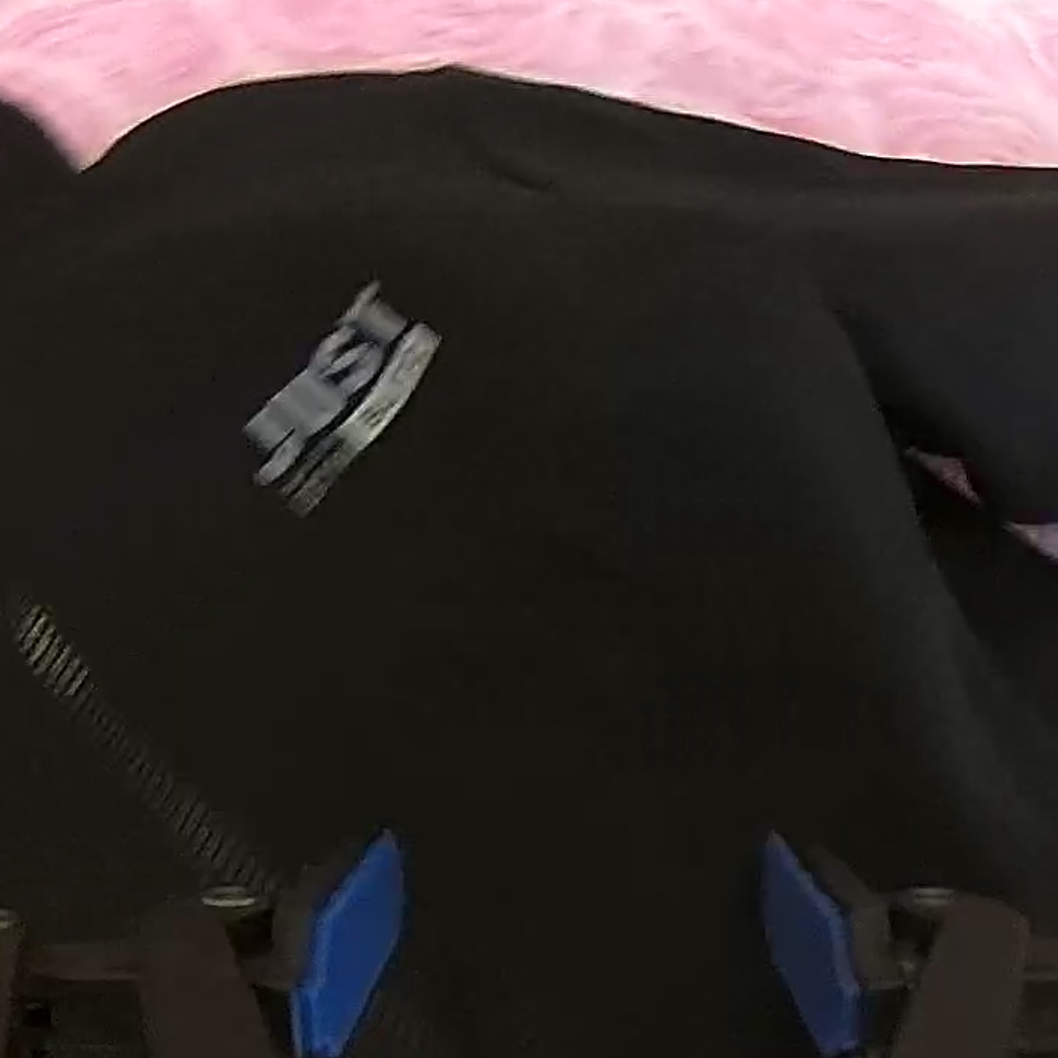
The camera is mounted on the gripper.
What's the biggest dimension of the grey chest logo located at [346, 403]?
5.2 centimeters
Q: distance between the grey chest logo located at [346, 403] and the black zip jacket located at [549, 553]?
6.1 centimeters
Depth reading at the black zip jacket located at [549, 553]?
23.0 centimeters
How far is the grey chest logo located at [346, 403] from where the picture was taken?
24.6 centimeters
